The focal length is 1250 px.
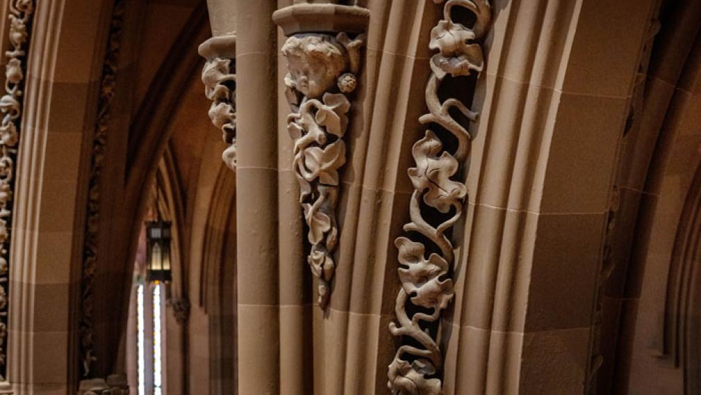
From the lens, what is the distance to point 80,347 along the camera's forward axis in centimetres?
747

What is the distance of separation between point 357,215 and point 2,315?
15.5ft

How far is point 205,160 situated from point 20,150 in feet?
20.4

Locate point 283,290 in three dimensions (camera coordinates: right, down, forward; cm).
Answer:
(-18, 24, 330)

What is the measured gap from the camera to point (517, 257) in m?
2.94

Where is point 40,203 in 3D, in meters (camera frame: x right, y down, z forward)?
(-1.74, 0.03, 7.03)

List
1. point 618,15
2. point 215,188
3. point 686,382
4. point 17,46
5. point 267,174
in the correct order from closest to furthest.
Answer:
point 618,15 < point 267,174 < point 17,46 < point 686,382 < point 215,188

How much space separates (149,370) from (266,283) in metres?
12.9

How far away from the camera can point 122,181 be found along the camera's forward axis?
752cm

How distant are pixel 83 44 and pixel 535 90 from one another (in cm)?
439

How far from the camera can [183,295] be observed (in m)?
13.9

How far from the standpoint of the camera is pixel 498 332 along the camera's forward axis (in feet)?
9.77

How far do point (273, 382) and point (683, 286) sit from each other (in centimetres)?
784

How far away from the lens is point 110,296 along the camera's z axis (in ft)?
25.2

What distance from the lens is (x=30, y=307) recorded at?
7230 mm

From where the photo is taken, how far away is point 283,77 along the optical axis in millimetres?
3277

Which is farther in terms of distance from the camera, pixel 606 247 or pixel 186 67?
pixel 186 67

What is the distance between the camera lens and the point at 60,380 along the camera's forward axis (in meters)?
7.32

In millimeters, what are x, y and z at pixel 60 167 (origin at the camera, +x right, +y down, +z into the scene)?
(-1632, -166, 7062)

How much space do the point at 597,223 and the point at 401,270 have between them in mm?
483

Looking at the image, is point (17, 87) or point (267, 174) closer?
point (267, 174)

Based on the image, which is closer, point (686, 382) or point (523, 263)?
point (523, 263)

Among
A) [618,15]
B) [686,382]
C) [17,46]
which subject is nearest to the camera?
[618,15]
